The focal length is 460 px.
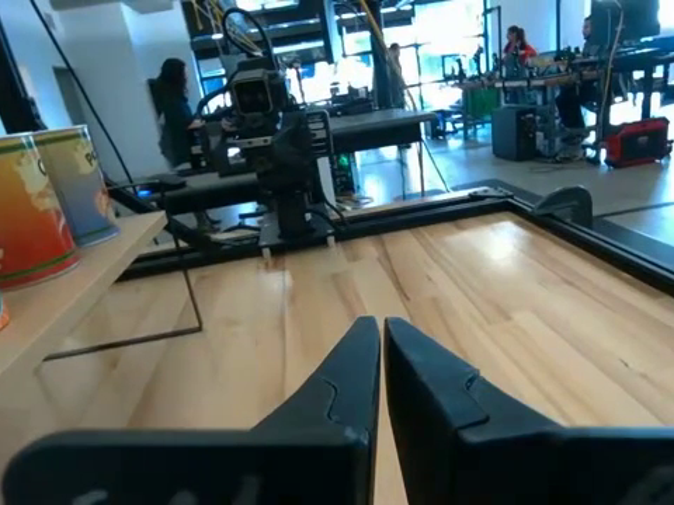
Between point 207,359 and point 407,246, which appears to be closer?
point 207,359

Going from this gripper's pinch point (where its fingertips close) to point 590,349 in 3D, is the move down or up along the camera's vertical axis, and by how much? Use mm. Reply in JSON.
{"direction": "down", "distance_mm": 65}

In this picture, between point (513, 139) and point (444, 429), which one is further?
point (513, 139)

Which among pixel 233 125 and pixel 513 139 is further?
pixel 513 139

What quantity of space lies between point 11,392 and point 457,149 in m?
6.048

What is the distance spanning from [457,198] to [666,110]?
5.279m

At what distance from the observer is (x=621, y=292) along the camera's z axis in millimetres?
469

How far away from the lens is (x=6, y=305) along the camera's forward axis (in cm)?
28.9

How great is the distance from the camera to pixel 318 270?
2.167 ft

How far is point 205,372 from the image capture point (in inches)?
17.73

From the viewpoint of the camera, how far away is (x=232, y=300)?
60.5cm

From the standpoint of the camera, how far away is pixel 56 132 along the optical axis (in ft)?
1.221

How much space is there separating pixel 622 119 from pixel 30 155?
5.123m

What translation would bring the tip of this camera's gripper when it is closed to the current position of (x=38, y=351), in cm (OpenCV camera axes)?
(-16.9, 3.3, 13.1)

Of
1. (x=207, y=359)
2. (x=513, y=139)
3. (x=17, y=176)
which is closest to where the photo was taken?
(x=17, y=176)

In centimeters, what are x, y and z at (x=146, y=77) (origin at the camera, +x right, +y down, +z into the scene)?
(-198.5, -182.6, 477.6)

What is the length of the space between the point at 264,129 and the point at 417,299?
0.282 m

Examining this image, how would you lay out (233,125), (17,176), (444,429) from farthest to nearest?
(233,125)
(17,176)
(444,429)

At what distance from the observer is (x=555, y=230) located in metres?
0.646

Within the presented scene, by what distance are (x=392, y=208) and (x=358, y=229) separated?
0.094m

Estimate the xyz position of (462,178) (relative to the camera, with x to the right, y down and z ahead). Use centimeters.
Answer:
(130.4, -76.2, 470.3)

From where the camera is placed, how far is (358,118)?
1.349 metres

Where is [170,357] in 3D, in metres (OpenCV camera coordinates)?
(-0.178, 0.112, 0.488)

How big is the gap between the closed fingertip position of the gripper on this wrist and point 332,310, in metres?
0.427

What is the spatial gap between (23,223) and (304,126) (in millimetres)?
328

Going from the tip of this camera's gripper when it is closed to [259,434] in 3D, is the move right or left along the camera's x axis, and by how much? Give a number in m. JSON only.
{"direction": "left", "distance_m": 0.018}

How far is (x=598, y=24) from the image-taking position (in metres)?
3.876
